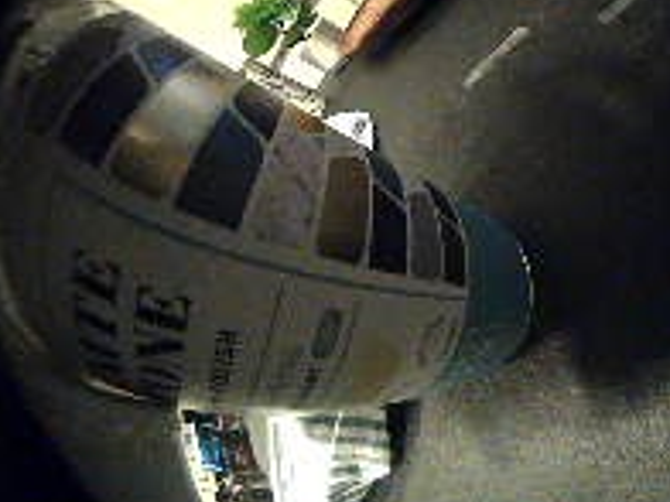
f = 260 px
What distance is the surface at <360, 32> from the camera at?
270 mm.

Please determine how far apart the surface at <627, 42> and the surface at <466, 97> are.
89 mm.

how far is the surface at <545, 213> from the surface at <360, 32> in real life
347 mm.

